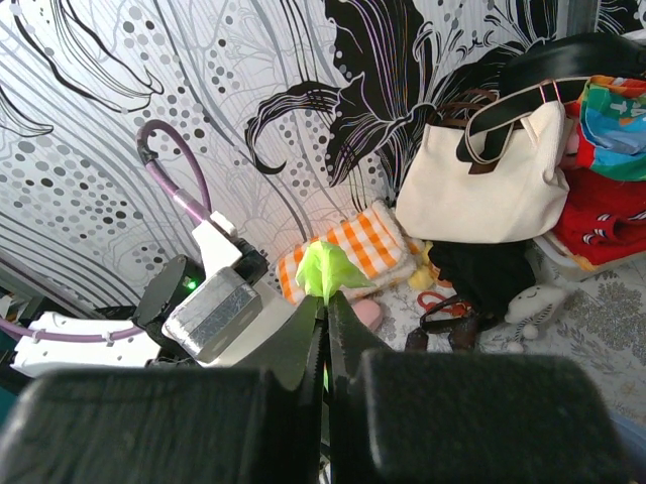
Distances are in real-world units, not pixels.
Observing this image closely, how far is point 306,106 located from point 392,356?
0.653 m

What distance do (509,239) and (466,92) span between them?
286mm

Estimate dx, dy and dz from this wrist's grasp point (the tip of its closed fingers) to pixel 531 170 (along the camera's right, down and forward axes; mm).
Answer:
(296, -128, 408)

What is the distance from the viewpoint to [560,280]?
64.1 centimetres

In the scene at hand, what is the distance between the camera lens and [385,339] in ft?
2.278

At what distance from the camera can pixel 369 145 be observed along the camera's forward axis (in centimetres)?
73.5

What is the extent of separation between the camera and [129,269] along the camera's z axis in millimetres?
728

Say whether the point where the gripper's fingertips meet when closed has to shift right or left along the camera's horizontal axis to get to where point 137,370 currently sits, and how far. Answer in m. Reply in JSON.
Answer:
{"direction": "left", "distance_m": 0.017}

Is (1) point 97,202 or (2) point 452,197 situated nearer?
(1) point 97,202

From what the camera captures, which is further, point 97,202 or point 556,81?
point 97,202

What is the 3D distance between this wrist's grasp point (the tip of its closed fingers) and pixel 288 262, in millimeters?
645

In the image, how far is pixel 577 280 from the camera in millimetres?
625

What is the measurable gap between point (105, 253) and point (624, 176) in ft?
2.722

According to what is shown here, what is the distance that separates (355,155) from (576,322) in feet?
1.505

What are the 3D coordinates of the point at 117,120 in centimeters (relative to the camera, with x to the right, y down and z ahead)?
(-29.5, -18.2, 55.5)

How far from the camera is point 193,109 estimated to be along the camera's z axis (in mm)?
582

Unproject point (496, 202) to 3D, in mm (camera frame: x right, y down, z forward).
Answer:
(270, -72, 615)

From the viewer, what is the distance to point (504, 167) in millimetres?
627

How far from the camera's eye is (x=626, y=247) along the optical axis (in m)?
0.507

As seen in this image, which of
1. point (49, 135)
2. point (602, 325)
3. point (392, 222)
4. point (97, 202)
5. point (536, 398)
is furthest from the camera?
point (392, 222)

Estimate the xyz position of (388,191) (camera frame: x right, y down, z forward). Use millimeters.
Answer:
(133, -118, 820)

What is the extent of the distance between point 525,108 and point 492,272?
25.4cm

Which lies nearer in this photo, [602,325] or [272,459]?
[272,459]

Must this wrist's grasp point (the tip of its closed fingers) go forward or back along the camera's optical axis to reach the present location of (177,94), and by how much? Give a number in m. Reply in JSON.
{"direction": "forward", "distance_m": 0.411}

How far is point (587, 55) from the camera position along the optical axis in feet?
1.822

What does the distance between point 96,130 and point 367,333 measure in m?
0.597

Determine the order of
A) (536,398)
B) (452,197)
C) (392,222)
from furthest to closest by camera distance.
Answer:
(392,222) > (452,197) > (536,398)
